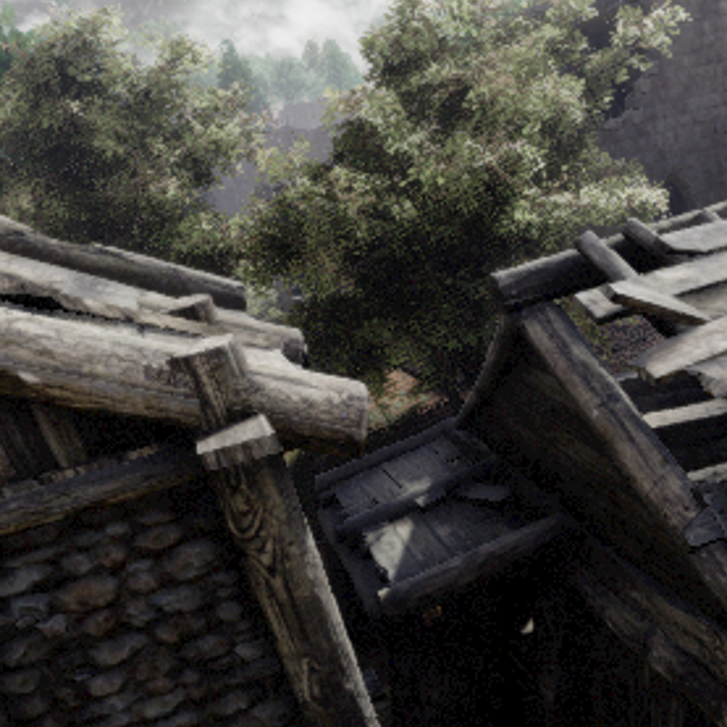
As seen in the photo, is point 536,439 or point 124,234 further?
point 124,234

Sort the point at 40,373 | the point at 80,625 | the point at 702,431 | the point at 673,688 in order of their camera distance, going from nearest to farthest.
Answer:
the point at 40,373
the point at 80,625
the point at 673,688
the point at 702,431

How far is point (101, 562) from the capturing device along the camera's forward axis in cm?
583

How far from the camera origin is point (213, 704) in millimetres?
6129

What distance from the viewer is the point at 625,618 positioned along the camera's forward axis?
7.88 metres

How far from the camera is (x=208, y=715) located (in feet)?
20.1

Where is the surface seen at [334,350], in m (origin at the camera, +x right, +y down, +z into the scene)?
(-0.54, -0.14, 17.49)

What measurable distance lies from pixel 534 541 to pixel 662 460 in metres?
2.60

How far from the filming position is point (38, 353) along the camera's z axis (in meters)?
5.48

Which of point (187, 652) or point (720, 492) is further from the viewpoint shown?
point (720, 492)

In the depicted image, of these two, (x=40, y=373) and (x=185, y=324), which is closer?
(x=40, y=373)

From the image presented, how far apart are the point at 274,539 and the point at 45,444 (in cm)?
160

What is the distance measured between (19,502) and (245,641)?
1843 millimetres

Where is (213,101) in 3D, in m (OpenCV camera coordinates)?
(-3.55, -6.12, 22.95)

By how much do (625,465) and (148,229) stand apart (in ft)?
50.3

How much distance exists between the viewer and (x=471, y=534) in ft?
33.5

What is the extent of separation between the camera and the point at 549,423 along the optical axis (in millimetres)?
9274

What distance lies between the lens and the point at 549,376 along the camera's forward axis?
8.89 metres

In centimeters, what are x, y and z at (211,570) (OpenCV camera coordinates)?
(-110, 152, 602)

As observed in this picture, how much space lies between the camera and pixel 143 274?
33.2 ft

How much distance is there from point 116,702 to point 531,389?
18.5 ft

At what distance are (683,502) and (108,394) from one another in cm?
457

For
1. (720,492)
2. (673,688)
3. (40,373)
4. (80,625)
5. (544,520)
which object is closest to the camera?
(40,373)
